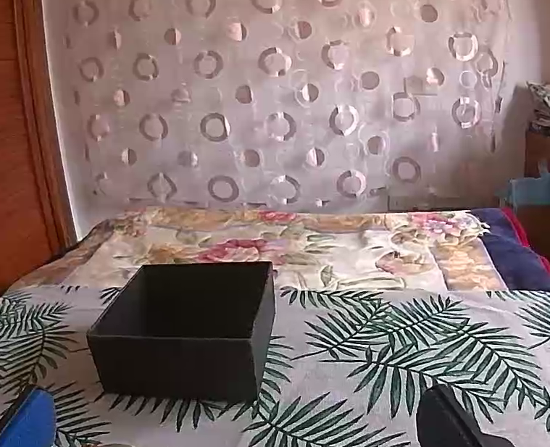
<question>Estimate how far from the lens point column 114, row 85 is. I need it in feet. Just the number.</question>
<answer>7.1</answer>
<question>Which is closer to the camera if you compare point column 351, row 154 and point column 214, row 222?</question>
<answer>point column 214, row 222</answer>
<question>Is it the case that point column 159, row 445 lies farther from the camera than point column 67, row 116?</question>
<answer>Nope</answer>
